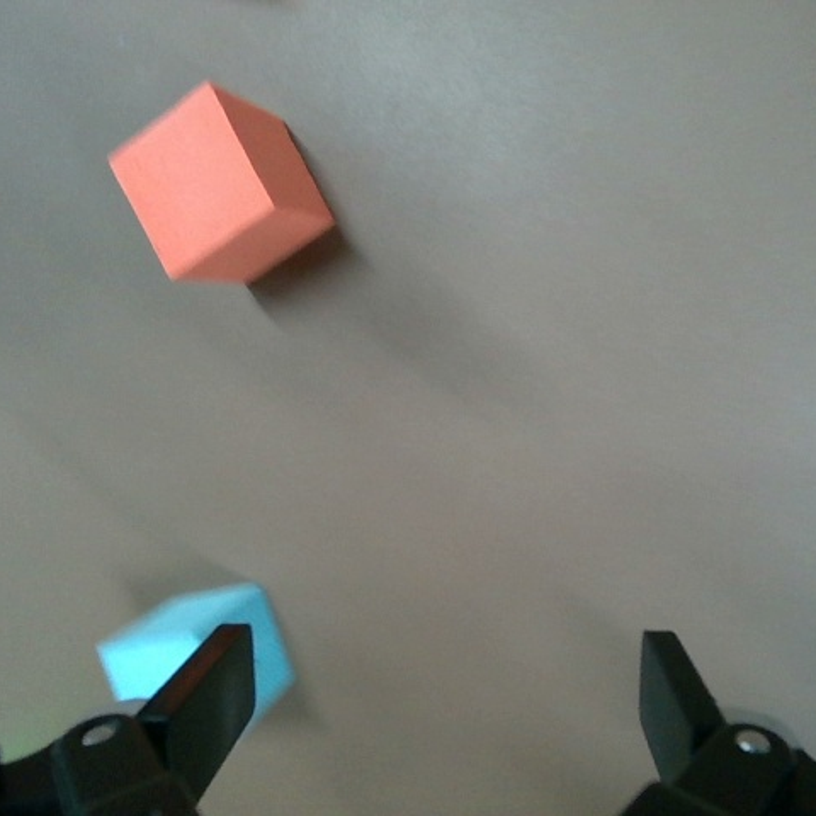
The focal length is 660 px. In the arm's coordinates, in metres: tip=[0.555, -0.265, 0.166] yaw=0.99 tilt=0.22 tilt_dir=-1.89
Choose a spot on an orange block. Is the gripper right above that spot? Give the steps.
Orange block: pixel (218, 186)
Spot straight below the gripper: (543, 489)
Gap right in the image: about -0.130 m
Gap up in the image: about 0.144 m
Image right, in the arm's axes = (cos(yaw), sin(yaw)) = (cos(0.99), sin(0.99)) = (0.549, 0.836)
Image up, in the arm's axes = (-sin(yaw), cos(yaw)) = (-0.836, 0.549)
Move = gap right * image right + gap up * image up = -0.130 * (0.549, 0.836) + 0.144 * (-0.836, 0.549) = (-0.192, -0.030) m
New position = tip + move = (0.555, -0.265) + (-0.192, -0.030) = (0.363, -0.295) m
Length of the move = sqrt((-0.192)^2 + (-0.030)^2) = 0.194 m
Lined up (within 0.02 m)? 0.194 >= 0.02, so no
